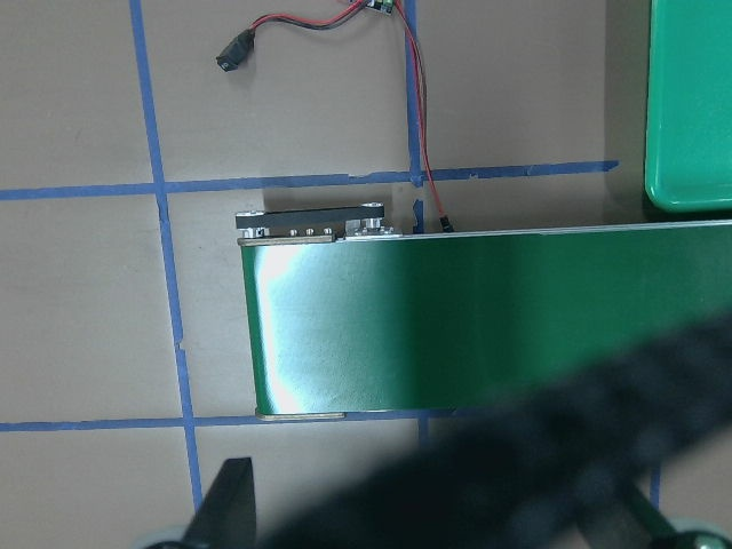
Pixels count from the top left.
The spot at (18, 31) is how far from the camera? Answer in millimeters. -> 469 millimeters, roughly.
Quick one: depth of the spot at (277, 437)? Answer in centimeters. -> Depth: 54.5 centimeters.
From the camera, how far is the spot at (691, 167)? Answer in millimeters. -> The spot at (691, 167) sits about 482 millimeters away.
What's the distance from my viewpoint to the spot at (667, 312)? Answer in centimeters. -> Maybe 43.8 centimeters.
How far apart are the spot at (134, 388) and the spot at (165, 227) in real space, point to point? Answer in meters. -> Around 0.169 meters.
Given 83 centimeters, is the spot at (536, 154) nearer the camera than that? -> Yes
